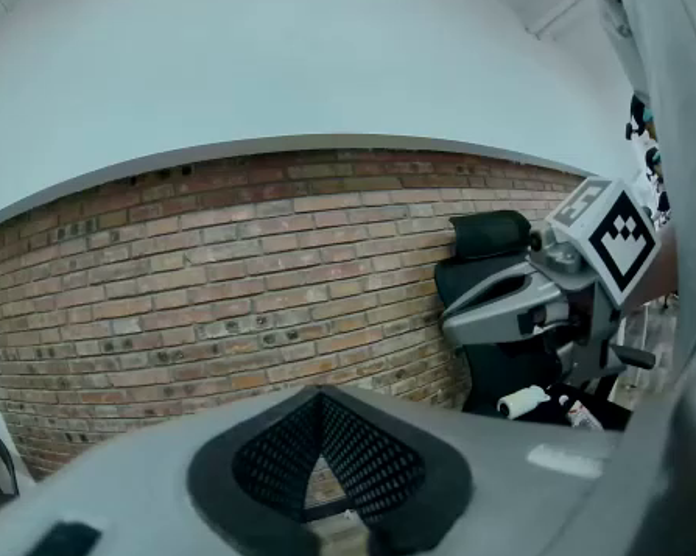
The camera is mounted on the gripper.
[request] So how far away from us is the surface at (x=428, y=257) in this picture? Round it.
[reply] approx. 90 centimetres
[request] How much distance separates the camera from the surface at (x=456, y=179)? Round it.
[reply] approx. 95 centimetres
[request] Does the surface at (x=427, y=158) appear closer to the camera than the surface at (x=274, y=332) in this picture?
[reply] nope
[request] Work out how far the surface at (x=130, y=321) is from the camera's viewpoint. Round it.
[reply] approx. 54 centimetres
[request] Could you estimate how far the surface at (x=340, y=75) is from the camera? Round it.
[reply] approx. 62 centimetres
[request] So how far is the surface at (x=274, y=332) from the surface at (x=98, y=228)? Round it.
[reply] approx. 70 centimetres
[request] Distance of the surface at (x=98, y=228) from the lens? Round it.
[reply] approx. 50 centimetres
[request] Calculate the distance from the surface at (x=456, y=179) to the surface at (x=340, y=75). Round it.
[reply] approx. 63 centimetres
